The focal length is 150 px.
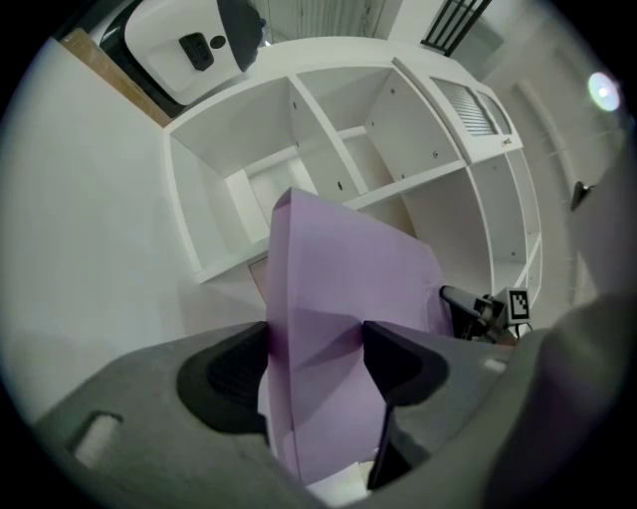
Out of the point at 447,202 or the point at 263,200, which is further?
the point at 263,200

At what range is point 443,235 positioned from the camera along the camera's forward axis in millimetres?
340

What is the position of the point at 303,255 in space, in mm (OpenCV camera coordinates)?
(-9, 2, 84)

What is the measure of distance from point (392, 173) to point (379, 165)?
0.348 ft

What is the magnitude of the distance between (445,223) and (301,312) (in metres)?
0.429

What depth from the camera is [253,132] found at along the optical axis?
26.3cm

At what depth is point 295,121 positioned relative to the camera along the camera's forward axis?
260 mm

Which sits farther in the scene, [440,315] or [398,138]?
[398,138]

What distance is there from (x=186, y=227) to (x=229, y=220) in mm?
148

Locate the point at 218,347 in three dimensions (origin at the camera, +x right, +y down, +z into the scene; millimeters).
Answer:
(-38, 36, 44)

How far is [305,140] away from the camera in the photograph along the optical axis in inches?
10.64

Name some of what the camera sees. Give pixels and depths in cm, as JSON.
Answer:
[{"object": "purple sheet", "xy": [338, 297], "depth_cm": 8.9}]

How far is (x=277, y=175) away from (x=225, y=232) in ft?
0.977

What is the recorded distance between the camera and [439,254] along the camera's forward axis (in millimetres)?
381

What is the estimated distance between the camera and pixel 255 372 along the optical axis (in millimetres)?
64

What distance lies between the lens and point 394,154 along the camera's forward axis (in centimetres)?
35.5

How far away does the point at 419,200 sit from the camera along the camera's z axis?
37.4 centimetres

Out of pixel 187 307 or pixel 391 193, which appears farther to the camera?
pixel 391 193
